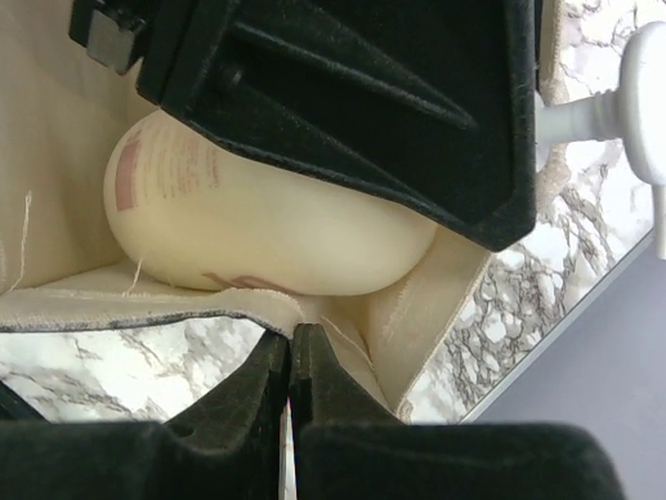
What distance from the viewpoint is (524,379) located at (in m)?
0.521

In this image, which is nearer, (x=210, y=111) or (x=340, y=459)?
(x=340, y=459)

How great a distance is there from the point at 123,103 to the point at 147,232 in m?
0.098

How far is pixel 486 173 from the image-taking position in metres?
0.103

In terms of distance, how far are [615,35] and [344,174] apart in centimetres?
51.7

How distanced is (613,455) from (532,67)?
0.426 m

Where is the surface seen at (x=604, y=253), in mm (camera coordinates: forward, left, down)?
(519, -276, 3)

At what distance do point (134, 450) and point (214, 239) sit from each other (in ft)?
0.402

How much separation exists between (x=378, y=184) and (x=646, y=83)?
0.165ft

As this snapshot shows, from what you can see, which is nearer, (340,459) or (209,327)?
(340,459)

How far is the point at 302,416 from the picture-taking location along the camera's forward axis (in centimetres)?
8.3

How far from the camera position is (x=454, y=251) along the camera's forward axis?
15.6 cm

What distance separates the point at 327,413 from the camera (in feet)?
0.267

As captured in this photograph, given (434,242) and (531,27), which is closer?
(531,27)

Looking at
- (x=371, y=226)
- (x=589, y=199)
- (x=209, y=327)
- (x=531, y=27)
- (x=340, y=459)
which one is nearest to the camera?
(x=340, y=459)

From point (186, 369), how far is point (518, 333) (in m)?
0.318

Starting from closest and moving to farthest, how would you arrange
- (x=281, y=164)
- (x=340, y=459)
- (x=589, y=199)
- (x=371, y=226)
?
(x=340, y=459) < (x=281, y=164) < (x=371, y=226) < (x=589, y=199)

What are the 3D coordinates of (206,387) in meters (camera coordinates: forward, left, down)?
(0.432, 0.109, 0.119)

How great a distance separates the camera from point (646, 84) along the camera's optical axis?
3.46 inches

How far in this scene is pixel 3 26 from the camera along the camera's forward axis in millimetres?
156

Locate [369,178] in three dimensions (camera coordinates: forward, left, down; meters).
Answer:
(0.107, -0.007, -0.015)

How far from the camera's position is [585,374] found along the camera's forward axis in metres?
0.493

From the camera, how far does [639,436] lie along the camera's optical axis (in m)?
0.408
